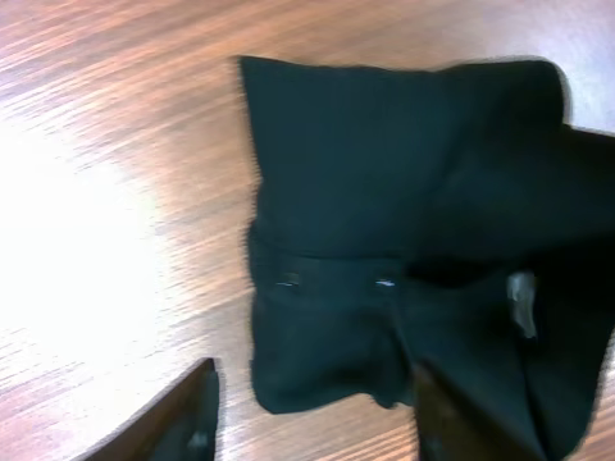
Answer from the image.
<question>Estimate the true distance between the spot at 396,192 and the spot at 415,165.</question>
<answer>19 mm</answer>
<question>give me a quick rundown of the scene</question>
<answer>A dark, folded piece of fabric, possibly a garment, lies on a brown surface and runs off the right edge of the frame. There's strong glare on the left, and two blurry dark gripper fingers show at the bottom.</answer>
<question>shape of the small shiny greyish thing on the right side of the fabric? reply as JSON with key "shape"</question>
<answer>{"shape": "elongated"}</answer>
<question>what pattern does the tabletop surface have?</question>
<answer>It has brown wood-grain streaks running diagonally.</answer>
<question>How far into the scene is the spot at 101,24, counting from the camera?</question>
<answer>225 mm</answer>
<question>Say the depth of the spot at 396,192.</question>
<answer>242 mm</answer>
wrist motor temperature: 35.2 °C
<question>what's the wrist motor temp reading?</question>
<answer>35.2 °C</answer>
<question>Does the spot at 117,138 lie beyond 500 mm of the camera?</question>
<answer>Nope</answer>
